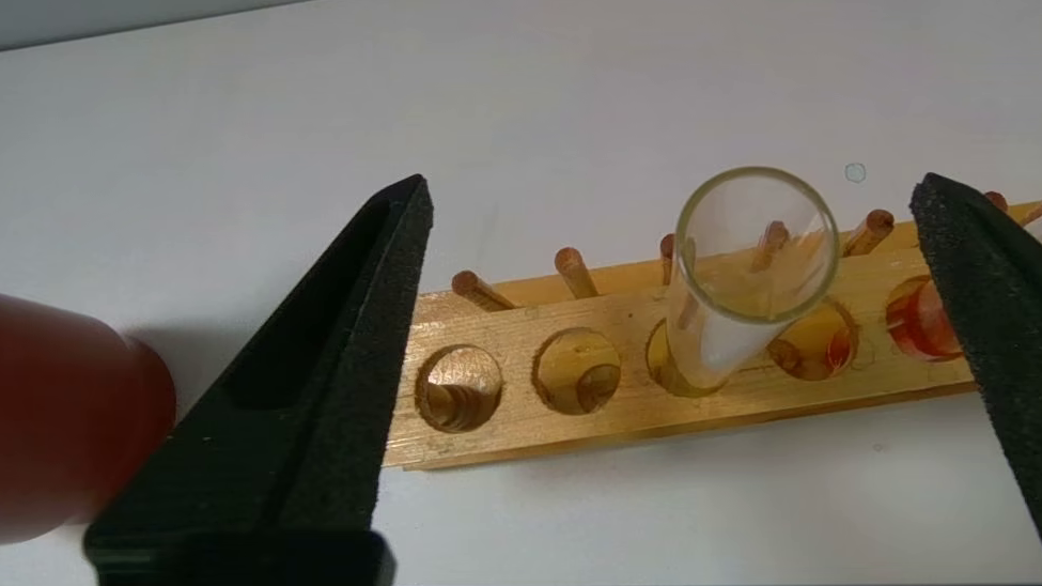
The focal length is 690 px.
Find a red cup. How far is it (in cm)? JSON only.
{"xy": [60, 406], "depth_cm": 21.2}
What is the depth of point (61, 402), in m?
0.213
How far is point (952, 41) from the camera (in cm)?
29.8
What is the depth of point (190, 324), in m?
0.284
